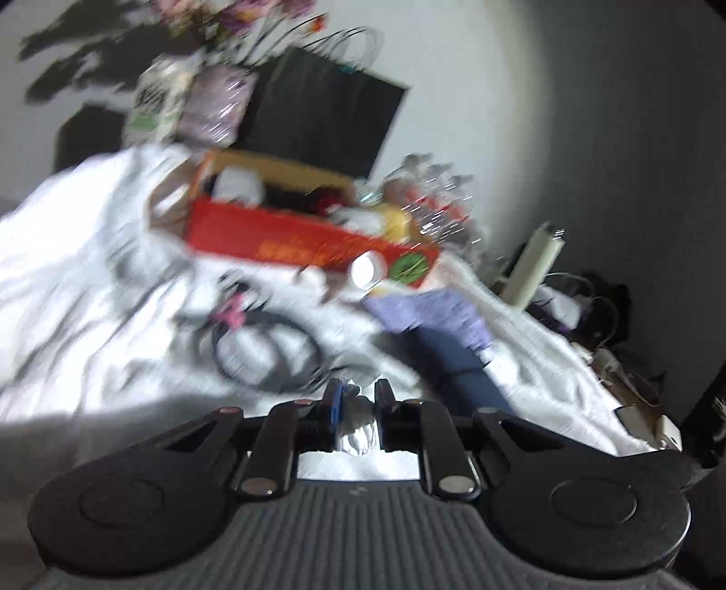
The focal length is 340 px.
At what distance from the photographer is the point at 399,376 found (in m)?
0.27

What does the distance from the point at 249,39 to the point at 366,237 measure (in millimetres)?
426

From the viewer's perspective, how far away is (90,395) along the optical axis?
0.14 metres

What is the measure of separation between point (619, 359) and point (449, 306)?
71.3cm

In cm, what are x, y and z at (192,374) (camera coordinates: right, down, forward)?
(-10.4, 4.4, 19.0)

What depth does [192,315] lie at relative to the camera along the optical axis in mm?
222

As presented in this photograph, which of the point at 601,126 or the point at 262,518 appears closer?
the point at 262,518

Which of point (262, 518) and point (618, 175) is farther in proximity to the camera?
point (618, 175)

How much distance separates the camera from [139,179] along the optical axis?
32.3 centimetres

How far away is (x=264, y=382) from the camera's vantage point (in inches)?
8.45

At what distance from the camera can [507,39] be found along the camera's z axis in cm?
59.3

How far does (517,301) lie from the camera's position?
0.66 metres

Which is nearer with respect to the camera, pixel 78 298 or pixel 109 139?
pixel 78 298

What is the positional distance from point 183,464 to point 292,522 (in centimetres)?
2.9

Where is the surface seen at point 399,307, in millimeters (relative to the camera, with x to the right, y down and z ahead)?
(43, 4, 364)

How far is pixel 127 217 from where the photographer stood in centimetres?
29.1

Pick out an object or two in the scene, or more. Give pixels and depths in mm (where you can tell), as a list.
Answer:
- crumpled white wad [359,427]
- small white-capped bottle [366,268]: 402 mm
- red box [291,240]: 366 mm

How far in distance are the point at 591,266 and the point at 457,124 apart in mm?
763
